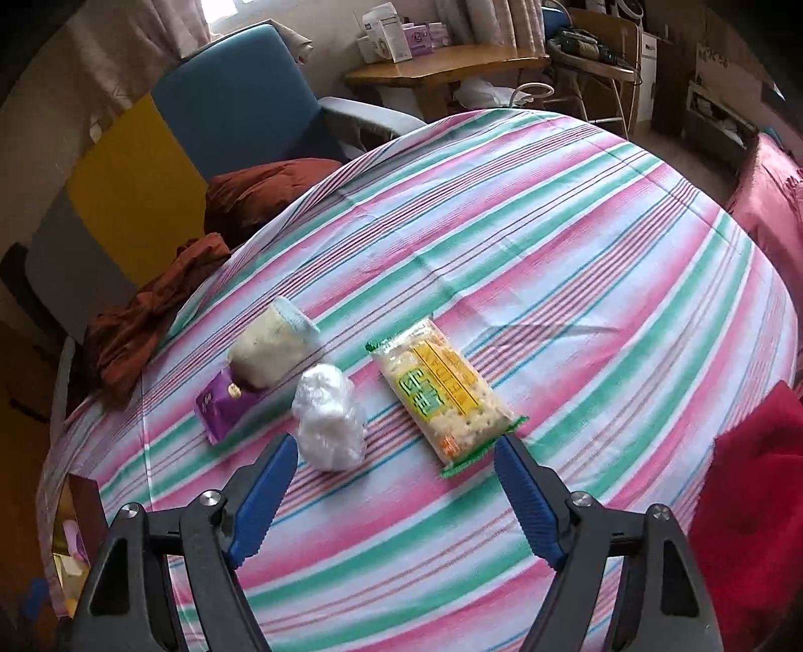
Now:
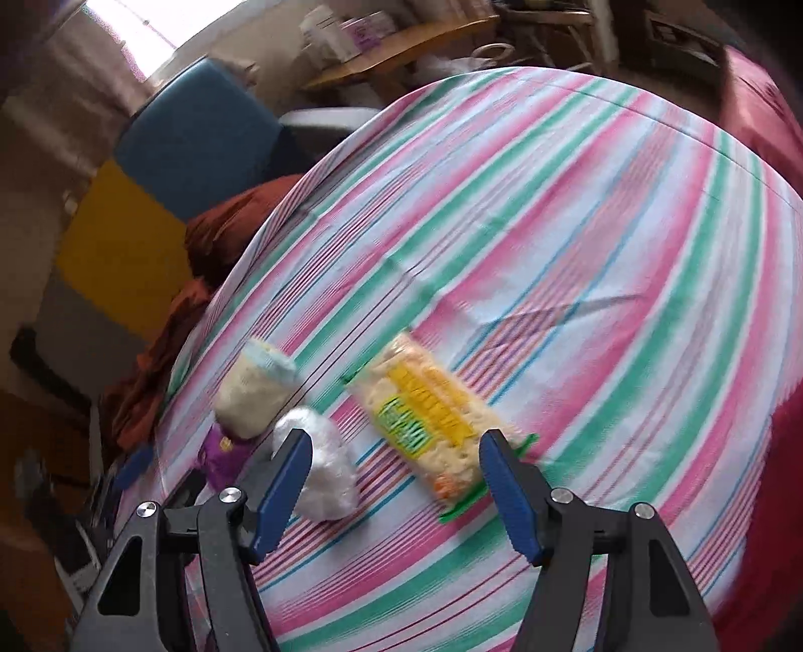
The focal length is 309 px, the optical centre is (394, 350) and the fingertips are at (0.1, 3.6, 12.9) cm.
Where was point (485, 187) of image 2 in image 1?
[511, 216]
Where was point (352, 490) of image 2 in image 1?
[362, 443]
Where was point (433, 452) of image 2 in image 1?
[443, 416]
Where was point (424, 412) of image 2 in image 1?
[440, 383]
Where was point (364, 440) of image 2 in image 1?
[378, 402]
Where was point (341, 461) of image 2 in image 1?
[358, 415]
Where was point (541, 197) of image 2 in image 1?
[557, 236]
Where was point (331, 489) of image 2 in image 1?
[345, 440]
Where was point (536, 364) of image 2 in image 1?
[530, 365]
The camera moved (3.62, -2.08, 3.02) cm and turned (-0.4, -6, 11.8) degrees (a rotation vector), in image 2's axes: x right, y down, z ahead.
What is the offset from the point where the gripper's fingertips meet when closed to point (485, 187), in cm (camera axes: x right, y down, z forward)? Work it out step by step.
Same point in image 1: (511, 216)
Lens distortion: large, but it has little effect on this depth
With the camera's turn undone = (511, 216) rotated by (0.4, 6, -11.8) degrees = (518, 182)
Parallax in x = 518 - 485 = 33 px
Pixels from centre = 518 - 394 = 124 px
Depth = (focal length * move right - pixels from centre * move ahead) / parallax = (309 * 3.62 - 124 * 3.02) / 33 = (1118.58 - 374.48) / 33 = 744.1 / 33 = 22.5 cm
Right of the camera ~ 7.7 cm
Down from the camera ~ -13.6 cm
Offset = (right, down, depth) - fingertips = (7.7, -13.6, 22.5) - (0.1, 3.6, 12.9) = (7.6, -17.2, 9.6) cm
Between the fingers? no
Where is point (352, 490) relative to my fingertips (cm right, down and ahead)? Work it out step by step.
Same point in image 1: (362, 443)
Lens distortion: small
With the camera's turn undone = (362, 443) rotated by (0.4, 6, -11.8) degrees = (414, 442)
Parallax in x = 414 - 352 = 62 px
Pixels from centre = 414 - 394 = 20 px
Depth = (focal length * move right - pixels from centre * move ahead) / parallax = (309 * 3.62 - 20 * 3.02) / 62 = (1118.58 - 60.4) / 62 = 1058.18 / 62 = 17.1 cm
Right of the camera ~ -2.5 cm
Down from the camera ~ 8.4 cm
Offset = (right, down, depth) - fingertips = (-2.5, 8.4, 17.1) - (0.1, 3.6, 12.9) = (-2.6, 4.8, 4.2) cm
Between the fingers? no
